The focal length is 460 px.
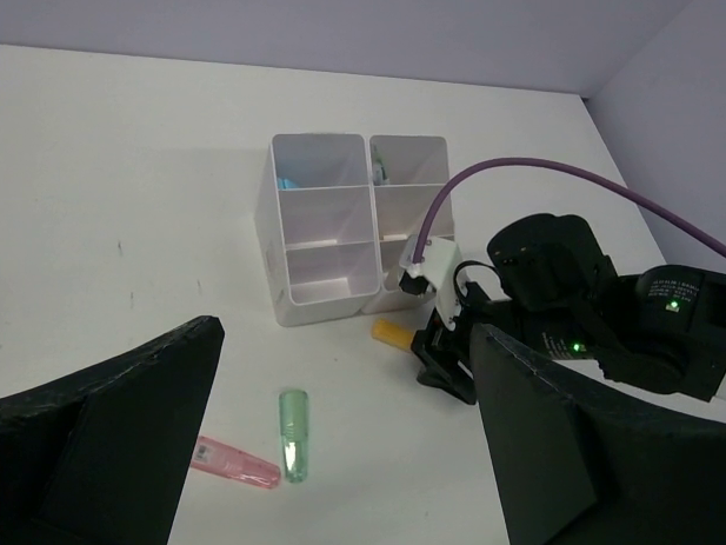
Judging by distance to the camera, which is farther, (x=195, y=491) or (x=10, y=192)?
(x=10, y=192)

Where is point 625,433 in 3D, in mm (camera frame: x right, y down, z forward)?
(35, 22, 61)

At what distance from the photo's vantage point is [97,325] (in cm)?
42.4

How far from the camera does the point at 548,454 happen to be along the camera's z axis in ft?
0.280

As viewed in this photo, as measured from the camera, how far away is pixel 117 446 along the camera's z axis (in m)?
0.089

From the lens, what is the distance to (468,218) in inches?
25.27

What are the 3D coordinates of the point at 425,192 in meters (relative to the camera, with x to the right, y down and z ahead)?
(0.067, -0.086, 0.498)

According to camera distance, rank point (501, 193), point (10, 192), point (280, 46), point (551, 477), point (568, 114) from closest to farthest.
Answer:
point (551, 477)
point (10, 192)
point (280, 46)
point (501, 193)
point (568, 114)

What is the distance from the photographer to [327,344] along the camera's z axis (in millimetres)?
495

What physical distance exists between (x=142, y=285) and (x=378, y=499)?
313 mm

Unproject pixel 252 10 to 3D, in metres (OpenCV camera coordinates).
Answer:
(-0.132, -0.313, 0.552)

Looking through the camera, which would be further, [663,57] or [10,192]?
[663,57]

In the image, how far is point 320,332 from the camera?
0.498m

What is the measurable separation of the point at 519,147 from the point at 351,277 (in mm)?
407

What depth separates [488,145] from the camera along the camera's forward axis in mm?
725

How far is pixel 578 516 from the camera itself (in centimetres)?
7.4

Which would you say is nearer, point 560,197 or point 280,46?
point 280,46

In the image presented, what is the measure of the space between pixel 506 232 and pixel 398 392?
23.1 cm

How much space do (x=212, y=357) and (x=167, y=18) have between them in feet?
1.757

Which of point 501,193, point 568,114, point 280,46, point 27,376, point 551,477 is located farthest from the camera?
point 568,114

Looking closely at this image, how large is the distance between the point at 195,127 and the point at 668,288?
0.508 meters

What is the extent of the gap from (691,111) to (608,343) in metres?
0.630

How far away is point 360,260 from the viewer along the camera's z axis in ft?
1.605
